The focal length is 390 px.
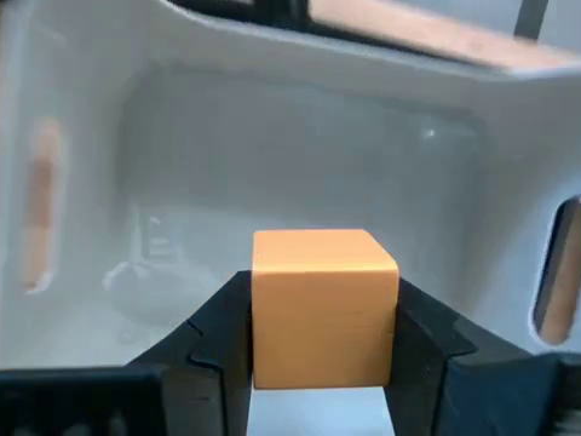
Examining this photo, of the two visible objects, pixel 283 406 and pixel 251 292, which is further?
pixel 283 406

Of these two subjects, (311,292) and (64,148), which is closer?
(311,292)

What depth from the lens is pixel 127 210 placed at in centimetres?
19.1

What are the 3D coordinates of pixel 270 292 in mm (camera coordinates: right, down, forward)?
(-4, 16, 82)

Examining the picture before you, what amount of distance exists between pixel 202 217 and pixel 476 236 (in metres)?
0.14

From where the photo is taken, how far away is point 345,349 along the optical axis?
3.35 inches

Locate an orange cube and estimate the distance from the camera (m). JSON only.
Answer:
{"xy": [323, 302], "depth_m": 0.083}

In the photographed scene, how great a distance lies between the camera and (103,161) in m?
0.18

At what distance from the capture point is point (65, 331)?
15.5 centimetres

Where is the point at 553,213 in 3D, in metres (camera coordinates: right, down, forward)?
(0.107, -0.002, 0.163)

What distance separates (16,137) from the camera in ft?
0.35

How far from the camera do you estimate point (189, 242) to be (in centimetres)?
19.8

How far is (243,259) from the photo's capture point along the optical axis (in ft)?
0.67

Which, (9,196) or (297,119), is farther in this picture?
(297,119)

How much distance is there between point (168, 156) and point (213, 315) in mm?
129

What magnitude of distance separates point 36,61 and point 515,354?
136 mm

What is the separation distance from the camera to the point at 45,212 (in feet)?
0.61

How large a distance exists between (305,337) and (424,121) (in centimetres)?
15.1
